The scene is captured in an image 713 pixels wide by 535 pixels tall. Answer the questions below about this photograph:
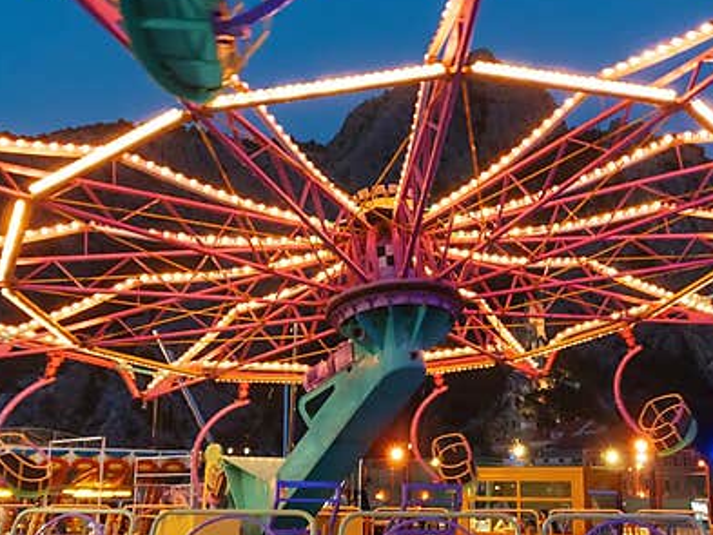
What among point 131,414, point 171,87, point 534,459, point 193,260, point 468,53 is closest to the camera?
point 171,87

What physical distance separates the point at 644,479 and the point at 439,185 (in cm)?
4639

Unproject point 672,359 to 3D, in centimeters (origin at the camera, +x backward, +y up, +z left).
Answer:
(-7074, -707, -2414)

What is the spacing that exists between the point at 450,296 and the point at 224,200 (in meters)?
4.25

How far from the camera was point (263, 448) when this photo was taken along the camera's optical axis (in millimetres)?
70067

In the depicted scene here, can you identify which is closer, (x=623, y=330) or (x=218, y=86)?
(x=218, y=86)

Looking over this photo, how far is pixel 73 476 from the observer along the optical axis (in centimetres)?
2605

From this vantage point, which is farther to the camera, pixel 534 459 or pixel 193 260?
pixel 534 459

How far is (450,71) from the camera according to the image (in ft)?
34.6

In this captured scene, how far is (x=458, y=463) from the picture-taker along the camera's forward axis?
21.5m

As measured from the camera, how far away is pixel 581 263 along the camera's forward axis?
59.4ft

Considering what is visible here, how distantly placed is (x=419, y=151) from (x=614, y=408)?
2388 inches

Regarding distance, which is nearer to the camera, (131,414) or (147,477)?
(147,477)

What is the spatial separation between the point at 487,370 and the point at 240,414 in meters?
19.2

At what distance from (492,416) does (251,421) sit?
18.4 meters

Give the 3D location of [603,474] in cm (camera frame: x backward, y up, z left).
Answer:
(-2877, -641, -766)

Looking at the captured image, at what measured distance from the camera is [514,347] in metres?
23.0

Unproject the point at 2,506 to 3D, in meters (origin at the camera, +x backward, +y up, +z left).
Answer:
(-10.03, -2.55, 3.76)

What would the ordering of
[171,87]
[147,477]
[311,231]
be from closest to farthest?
[171,87]
[311,231]
[147,477]

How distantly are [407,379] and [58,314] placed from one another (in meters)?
10.7

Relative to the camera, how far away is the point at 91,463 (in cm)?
2632

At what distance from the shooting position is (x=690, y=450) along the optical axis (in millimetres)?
54685

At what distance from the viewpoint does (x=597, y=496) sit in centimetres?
2758
